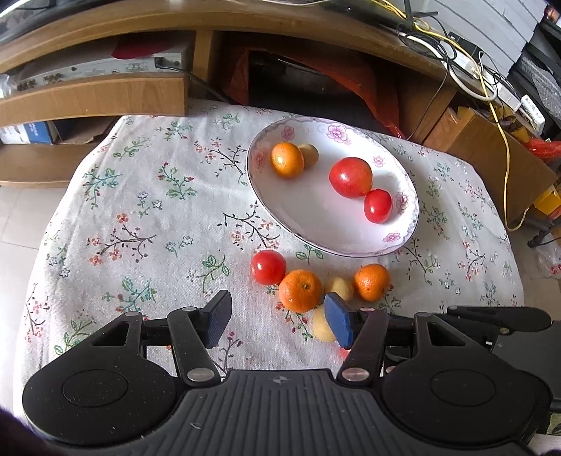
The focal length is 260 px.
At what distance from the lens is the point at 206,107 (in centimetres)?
31.1

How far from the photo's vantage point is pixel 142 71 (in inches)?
10.15

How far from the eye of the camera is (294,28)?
225 mm

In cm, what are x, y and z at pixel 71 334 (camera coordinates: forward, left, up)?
(13.9, 15.5, -7.2)

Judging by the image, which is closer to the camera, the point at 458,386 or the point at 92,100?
the point at 458,386

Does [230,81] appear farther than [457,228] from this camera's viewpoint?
Yes

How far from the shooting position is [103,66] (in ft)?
0.792

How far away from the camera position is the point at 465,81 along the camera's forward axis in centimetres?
29.0

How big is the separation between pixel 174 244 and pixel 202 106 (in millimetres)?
210

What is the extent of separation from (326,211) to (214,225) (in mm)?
109

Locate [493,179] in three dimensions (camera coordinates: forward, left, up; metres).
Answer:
(0.393, -0.437, 0.117)

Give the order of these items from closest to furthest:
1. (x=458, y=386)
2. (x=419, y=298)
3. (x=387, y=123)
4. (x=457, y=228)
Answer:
(x=458, y=386) < (x=419, y=298) < (x=457, y=228) < (x=387, y=123)

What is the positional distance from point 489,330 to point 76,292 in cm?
29.4

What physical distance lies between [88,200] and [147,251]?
8.7 cm

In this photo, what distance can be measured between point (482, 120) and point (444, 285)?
29.4 cm

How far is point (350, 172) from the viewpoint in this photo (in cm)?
24.0

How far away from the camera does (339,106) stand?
41.1cm

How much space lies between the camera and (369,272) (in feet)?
0.678

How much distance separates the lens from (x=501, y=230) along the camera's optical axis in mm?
303

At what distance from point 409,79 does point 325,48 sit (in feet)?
0.771

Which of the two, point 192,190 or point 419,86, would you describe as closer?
point 192,190

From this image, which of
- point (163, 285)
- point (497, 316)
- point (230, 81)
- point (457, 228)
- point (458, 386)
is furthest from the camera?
point (230, 81)

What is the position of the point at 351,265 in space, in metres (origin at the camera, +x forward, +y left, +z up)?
(0.235, -0.066, -0.026)
